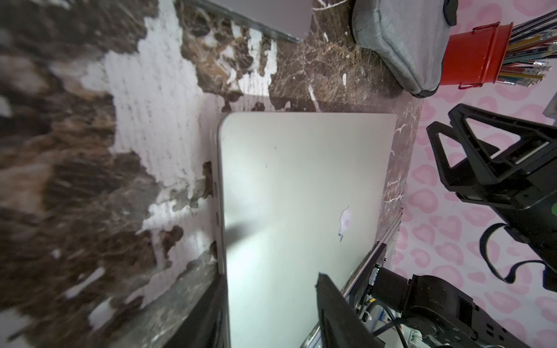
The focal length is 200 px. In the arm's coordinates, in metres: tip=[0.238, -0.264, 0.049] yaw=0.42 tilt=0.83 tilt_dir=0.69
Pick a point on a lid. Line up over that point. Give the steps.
Lid: at (301, 196)
Where the gripper would land: (242, 259)
Offset right in the picture ≈ 0.054 m
Offset up in the picture ≈ 0.022 m
Picture right, in the arm's axes = (cos(yaw), sin(yaw)) = (cos(0.42), sin(0.42)) = (0.913, 0.408)
Picture up, in the arm's axes = (-sin(yaw), cos(yaw)) = (-0.408, 0.913)
Move = offset right · picture right + offset up · picture up = 0.054 · (0.913, 0.408) + 0.022 · (-0.408, 0.913) = (0.040, 0.042) m
Goal = tip + move = (0.238, -0.264) + (0.040, 0.042) = (0.278, -0.222) m
Distance to move = √(0.040² + 0.042²) = 0.058 m
Lined up already (within 0.02 m)? 0.058 ≥ 0.02, so no
